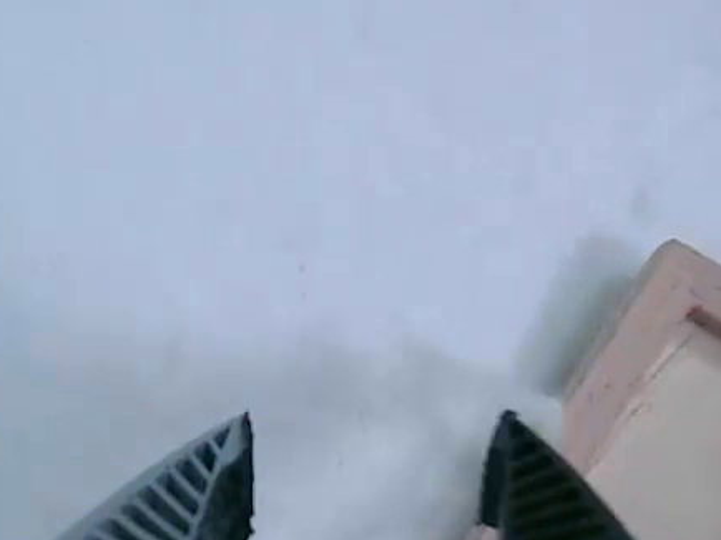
Q: How far off is the point at 517,150 from whoever took this picture?
A: ~169 mm
Q: the depth at the point at 326,190?
A: ~169 mm
Q: Guess how far the point at 266,152 is from the lens.
A: ~171 mm
Q: How far is the point at 228,75 from me, looking through this camera?
A: ~174 mm
Q: distance from camera to the point at 485,233?
A: ~166 mm
Q: Estimate depth: the point at 27,469.
A: ~160 mm
Q: Tell me the distance from the viewpoint to the point at 266,42.
A: ~175 mm
